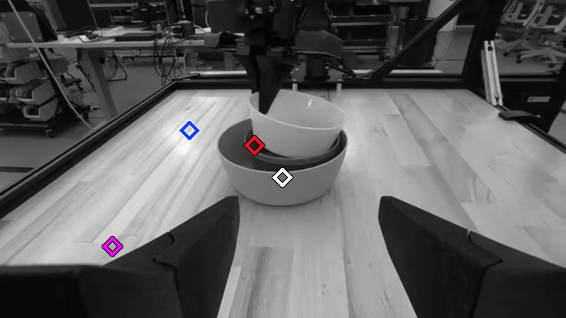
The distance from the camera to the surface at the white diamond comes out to thirty centimetres.
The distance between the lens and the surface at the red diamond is thirty-five centimetres.
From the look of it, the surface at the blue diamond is fifty-three centimetres from the camera.
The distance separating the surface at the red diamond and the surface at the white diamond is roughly seven centimetres.
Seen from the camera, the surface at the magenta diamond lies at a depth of twenty-nine centimetres.
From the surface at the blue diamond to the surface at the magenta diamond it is twenty-eight centimetres.
